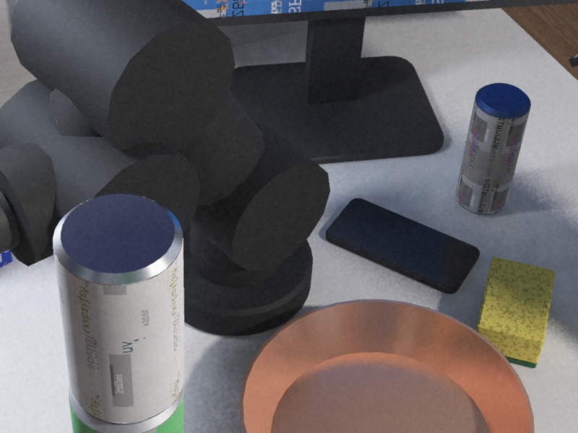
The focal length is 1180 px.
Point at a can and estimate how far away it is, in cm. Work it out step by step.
Position in the image: (122, 306)
Endpoints: (61, 312), (183, 304)
Size in pixels = √((183 − 61)² + (312 − 304)²) = 122 px
Actual size ≈ 6.4 cm
Depth = focal length × actual size ÷ size in pixels = 1180 × 6.4 ÷ 122 = 61.9 cm
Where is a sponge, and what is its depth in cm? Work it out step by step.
Position in the image: (516, 309)
Endpoints: (481, 305), (547, 319)
Size in pixels = √((547 − 481)² + (319 − 305)²) = 67 px
Actual size ≈ 5.9 cm
Depth = focal length × actual size ÷ size in pixels = 1180 × 5.9 ÷ 67 = 103.9 cm
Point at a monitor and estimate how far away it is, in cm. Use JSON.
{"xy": [332, 83], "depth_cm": 128.4}
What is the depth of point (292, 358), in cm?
102.4
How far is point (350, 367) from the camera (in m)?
1.04
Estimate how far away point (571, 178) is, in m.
1.25
